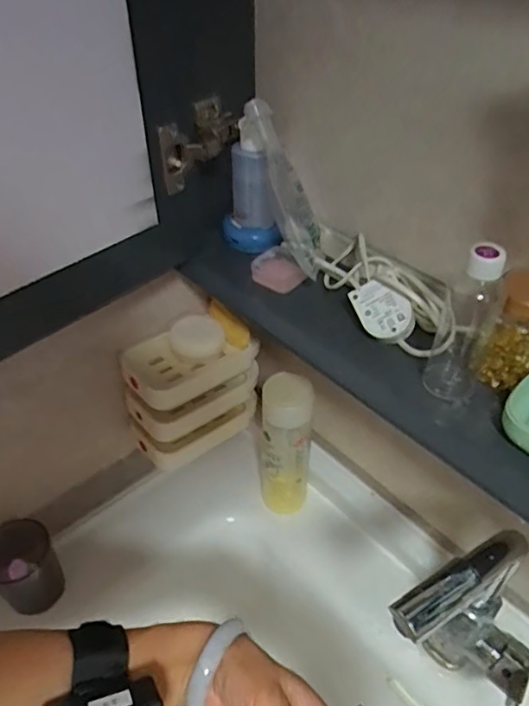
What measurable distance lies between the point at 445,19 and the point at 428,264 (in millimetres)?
180

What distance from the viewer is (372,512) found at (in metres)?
0.690

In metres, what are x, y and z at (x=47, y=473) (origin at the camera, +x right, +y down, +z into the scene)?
(-0.245, 0.137, 0.626)

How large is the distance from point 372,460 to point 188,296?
0.990ft

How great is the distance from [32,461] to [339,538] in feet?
1.246

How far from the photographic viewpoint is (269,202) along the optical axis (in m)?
0.556

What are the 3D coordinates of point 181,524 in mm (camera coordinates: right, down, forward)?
(-107, 222, 713)

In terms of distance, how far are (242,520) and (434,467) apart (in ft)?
0.889

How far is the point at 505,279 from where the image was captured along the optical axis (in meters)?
0.390

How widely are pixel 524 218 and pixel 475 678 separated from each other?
18.67 inches

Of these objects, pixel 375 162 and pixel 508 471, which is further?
pixel 375 162

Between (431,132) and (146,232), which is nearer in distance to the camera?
(431,132)

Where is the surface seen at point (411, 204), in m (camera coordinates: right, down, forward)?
(0.126, -0.127, 0.473)

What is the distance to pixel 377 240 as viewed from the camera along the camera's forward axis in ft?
1.655

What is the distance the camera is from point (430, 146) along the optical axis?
1.452 ft

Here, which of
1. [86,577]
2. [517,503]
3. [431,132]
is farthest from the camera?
[86,577]

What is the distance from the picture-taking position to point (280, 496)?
732 millimetres

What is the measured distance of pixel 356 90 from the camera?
472mm

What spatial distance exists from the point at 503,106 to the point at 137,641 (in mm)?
447

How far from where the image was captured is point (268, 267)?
535 millimetres

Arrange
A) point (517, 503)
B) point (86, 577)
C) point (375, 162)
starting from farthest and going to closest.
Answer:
point (86, 577) → point (375, 162) → point (517, 503)

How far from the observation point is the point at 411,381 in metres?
0.433

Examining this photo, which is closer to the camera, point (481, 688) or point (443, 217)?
point (443, 217)
